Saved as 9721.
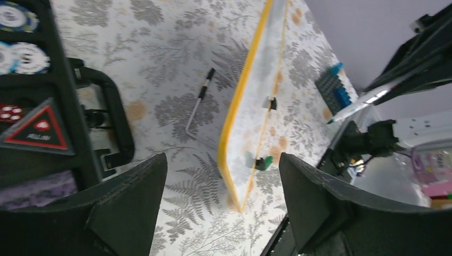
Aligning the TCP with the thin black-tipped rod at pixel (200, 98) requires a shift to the left.
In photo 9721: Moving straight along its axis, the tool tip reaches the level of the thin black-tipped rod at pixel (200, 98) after 244 mm.
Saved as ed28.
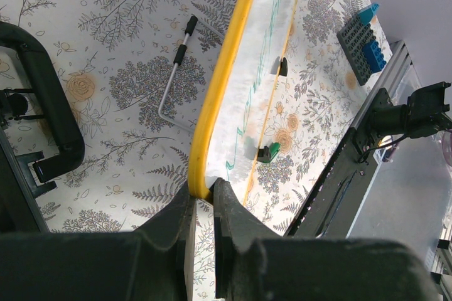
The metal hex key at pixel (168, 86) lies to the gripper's left.
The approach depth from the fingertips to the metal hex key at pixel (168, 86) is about 201 mm.
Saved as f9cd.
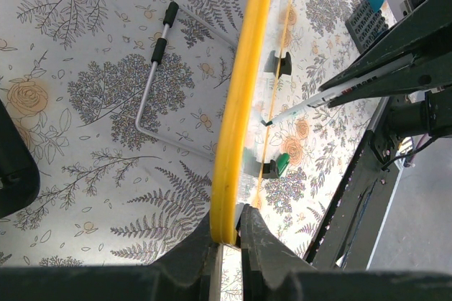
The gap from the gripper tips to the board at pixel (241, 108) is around 69 mm.
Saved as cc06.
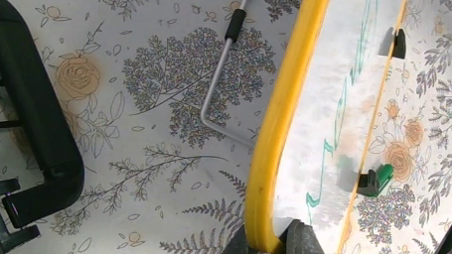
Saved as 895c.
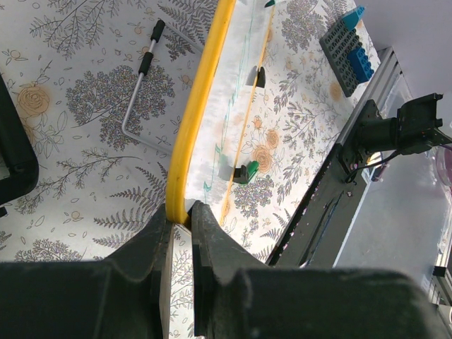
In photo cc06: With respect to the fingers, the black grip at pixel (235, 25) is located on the left.
